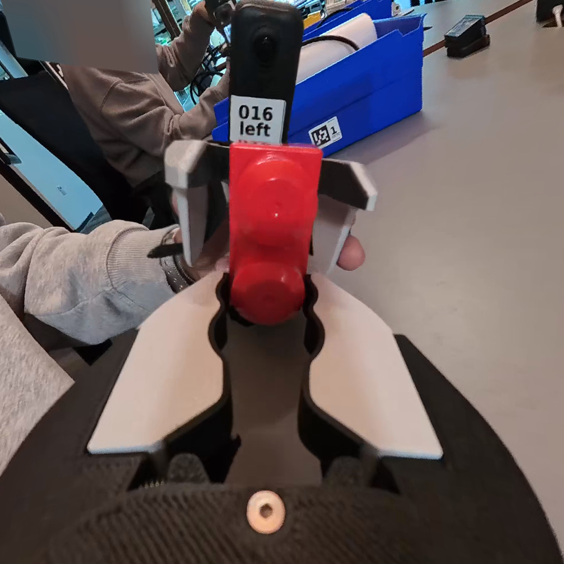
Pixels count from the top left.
measured depth of the surface at column 307, row 418 - 74mm.
depth reading for the surface at column 468, row 264 - 227mm.
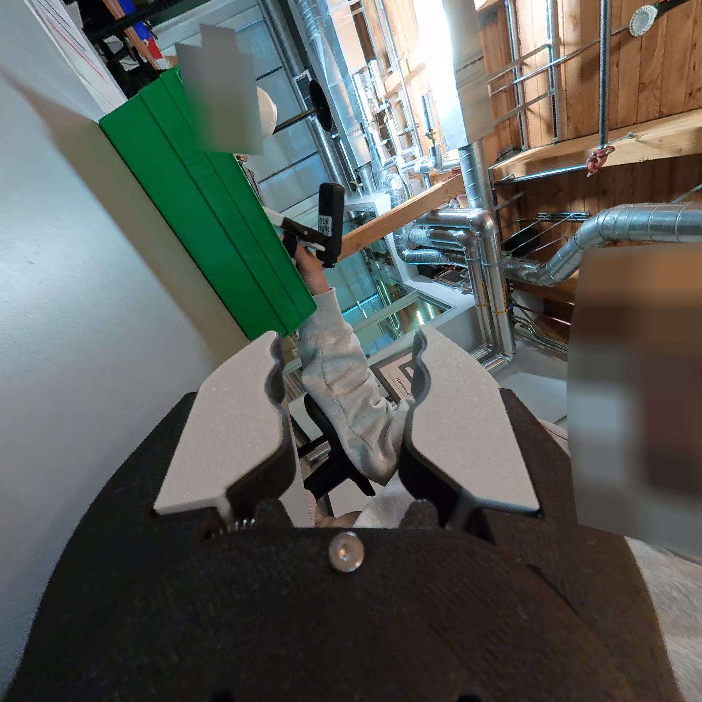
measured depth of the surface at column 231, row 679 - 38mm.
depth reading for the surface at column 36, row 183 - 151mm.
